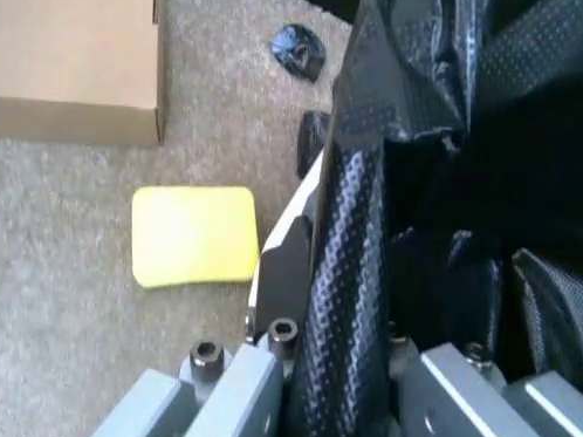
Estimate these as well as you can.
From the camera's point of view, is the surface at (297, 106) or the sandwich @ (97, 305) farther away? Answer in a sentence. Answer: I can't tell, because I don't see any sandwich.
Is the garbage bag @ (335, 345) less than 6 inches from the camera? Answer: yes
